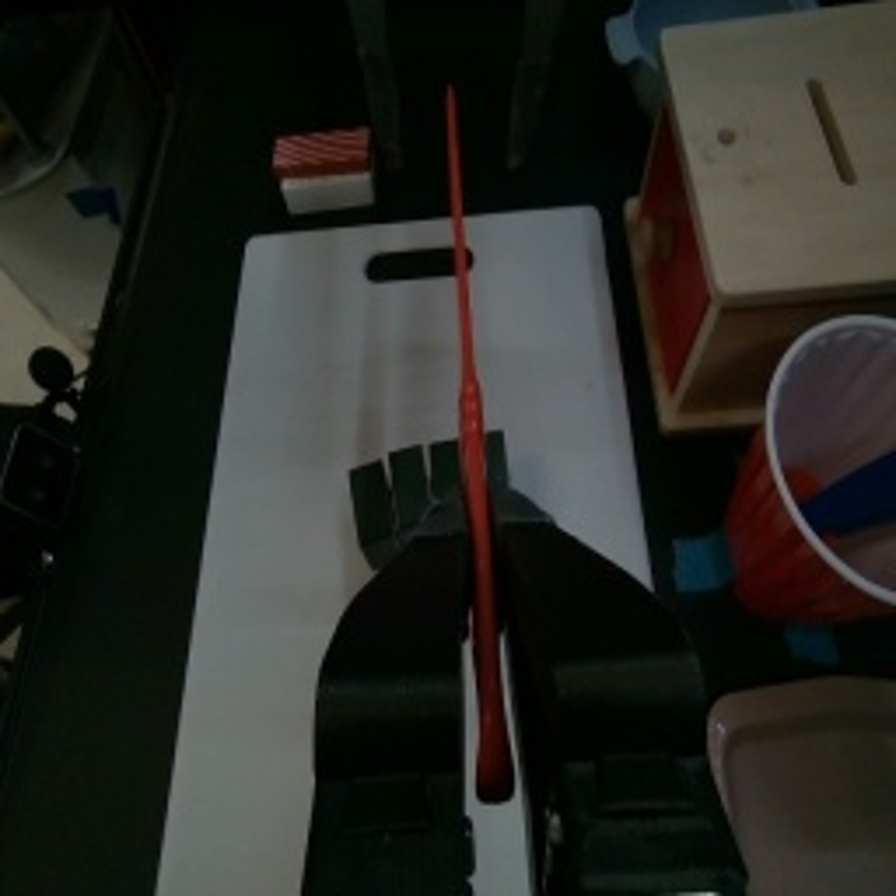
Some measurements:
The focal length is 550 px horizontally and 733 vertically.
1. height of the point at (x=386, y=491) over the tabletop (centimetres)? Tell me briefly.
Its height is 3.8 centimetres.
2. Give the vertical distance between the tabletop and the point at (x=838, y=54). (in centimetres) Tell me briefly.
It's 10.8 centimetres up.
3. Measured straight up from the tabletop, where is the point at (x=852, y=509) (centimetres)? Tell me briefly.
Its height is 6.1 centimetres.
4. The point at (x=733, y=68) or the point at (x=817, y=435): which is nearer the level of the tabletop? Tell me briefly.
It's the point at (x=817, y=435).
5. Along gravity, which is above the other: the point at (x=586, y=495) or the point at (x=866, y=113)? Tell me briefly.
The point at (x=866, y=113) is higher.
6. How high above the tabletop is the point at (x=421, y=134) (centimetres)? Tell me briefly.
Its height is 0.0 centimetres.
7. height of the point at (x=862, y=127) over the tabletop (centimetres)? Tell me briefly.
Its height is 10.7 centimetres.
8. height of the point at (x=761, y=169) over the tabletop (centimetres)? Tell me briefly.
It's 10.5 centimetres up.
